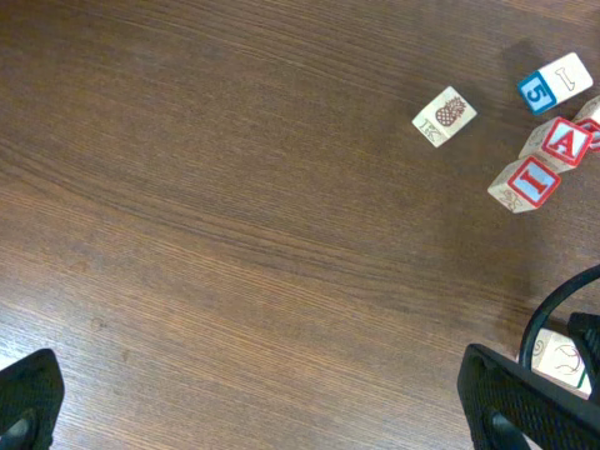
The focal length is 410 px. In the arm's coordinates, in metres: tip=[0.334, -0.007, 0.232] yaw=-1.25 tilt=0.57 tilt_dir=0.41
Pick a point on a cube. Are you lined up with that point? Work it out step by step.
Cube: at (560, 80)
Going straight down, the gripper lands at: (279, 299)
Error right in the picture ≈ 0.214 m
Error up in the picture ≈ 0.169 m
Picture right, in the arm's axes = (cos(yaw), sin(yaw)) = (cos(-1.25), sin(-1.25)) = (0.315, -0.949)
Picture up, in the arm's axes = (-sin(yaw), cos(yaw)) = (0.949, 0.315)
Move = error right × picture right + error up × picture up = 0.214 × (0.315, -0.949) + 0.169 × (0.949, 0.315) = (0.228, -0.150) m
Target = tip + move = (0.334, -0.007) + (0.228, -0.150) = (0.562, -0.157) m
Distance to move = √(0.228² + (-0.150)²) = 0.273 m
Lined up (within 0.02 m)? 0.273 ≥ 0.02, so no
